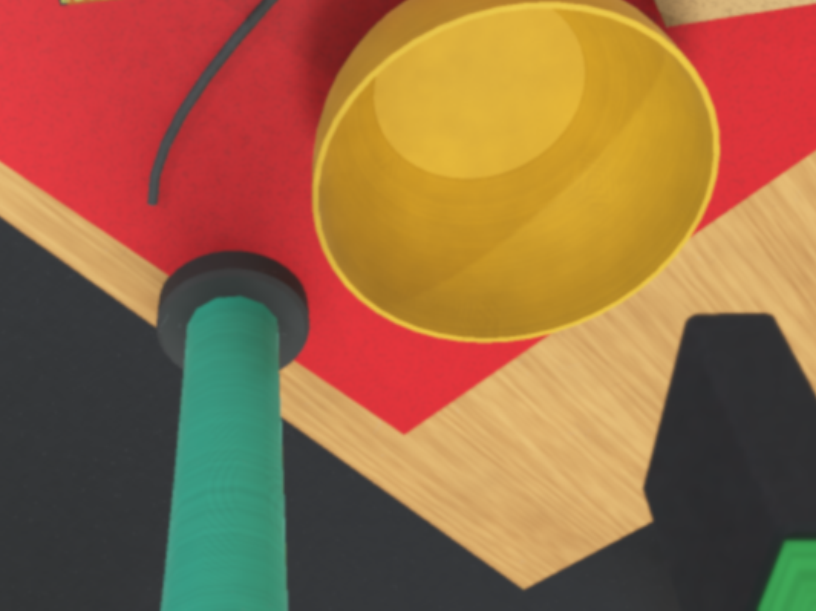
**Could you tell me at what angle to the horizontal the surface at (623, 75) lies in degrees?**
58°

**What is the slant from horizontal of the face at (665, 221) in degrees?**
85°

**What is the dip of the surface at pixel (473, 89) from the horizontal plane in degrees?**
0°

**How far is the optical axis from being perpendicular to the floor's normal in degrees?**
48°

